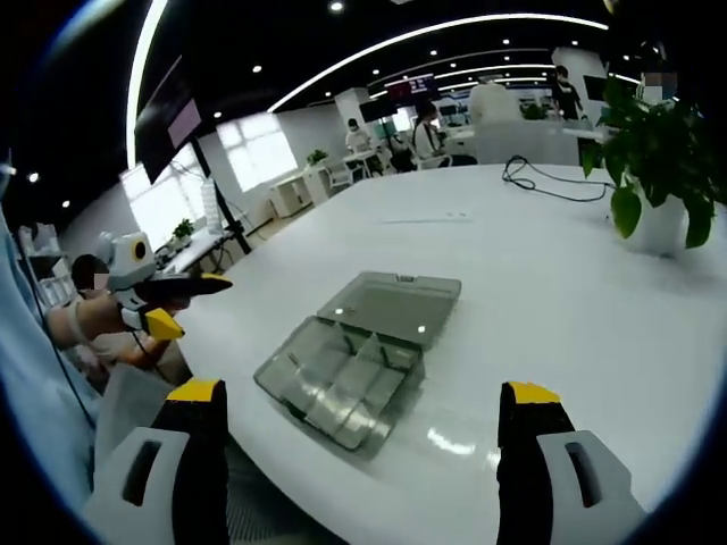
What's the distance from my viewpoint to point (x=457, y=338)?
0.262 metres
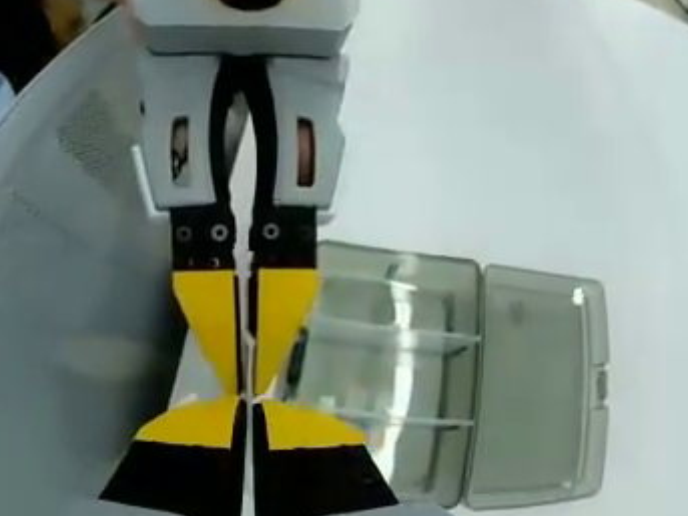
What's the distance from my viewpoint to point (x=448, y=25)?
0.470 metres
